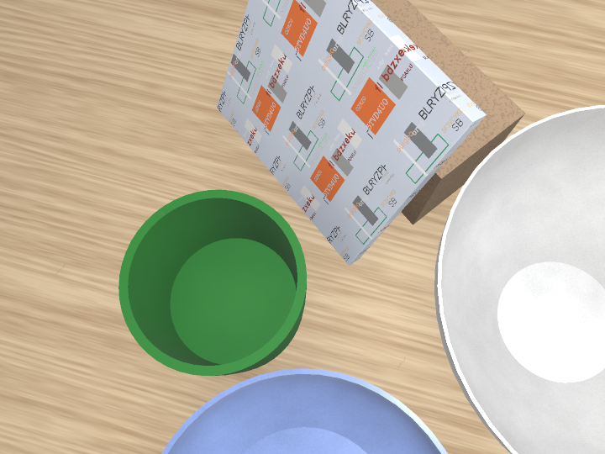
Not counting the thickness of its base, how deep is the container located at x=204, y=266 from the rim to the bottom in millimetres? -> 60
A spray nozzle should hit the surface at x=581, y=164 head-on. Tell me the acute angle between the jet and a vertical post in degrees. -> 60
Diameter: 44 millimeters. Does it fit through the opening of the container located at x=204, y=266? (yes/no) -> yes
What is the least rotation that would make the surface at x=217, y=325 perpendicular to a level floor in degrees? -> 90
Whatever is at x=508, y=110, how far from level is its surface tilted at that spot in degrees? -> 0
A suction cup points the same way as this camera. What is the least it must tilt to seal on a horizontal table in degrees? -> 17
